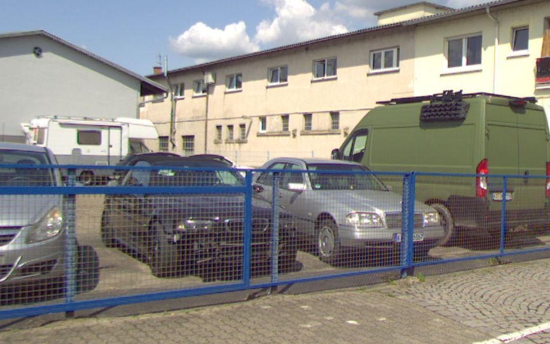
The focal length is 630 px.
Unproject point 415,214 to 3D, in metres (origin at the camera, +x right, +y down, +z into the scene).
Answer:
(1.73, 0.50, 7.56)

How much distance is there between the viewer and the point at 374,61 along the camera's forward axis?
101 ft

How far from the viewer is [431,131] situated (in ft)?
35.3

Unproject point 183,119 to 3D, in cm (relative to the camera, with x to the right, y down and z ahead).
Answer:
(-615, -349, 4380)

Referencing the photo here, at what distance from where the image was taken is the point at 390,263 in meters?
8.44

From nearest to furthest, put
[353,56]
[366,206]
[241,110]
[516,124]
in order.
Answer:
1. [366,206]
2. [516,124]
3. [353,56]
4. [241,110]

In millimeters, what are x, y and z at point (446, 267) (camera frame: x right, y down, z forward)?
(2330, 1245, 8345)

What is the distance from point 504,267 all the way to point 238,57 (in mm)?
29819

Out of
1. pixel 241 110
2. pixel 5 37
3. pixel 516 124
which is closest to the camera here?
pixel 516 124

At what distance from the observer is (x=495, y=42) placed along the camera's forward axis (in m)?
22.7

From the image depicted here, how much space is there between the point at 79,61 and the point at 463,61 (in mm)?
20148

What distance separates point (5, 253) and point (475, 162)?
7.00m

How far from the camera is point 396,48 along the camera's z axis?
27281mm

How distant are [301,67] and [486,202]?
990 inches

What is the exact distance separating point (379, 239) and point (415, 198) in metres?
2.04

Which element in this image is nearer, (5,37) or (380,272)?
(380,272)

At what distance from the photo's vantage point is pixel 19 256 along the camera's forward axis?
19.0ft

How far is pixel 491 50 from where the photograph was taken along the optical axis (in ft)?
75.2

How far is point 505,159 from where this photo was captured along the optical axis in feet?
33.2

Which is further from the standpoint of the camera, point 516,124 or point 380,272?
point 516,124

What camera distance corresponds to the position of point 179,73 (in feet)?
146

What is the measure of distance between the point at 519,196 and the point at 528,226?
2.57ft
